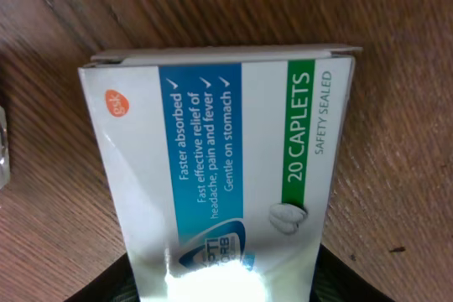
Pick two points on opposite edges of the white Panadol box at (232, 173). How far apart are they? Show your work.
Actual size ≈ 5.1 cm
Edges: (106, 173), (332, 173)
Size in pixels = 332 − 106 = 226 px
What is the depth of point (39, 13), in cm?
6.8
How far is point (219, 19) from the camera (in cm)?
7.2
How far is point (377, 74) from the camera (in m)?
0.083
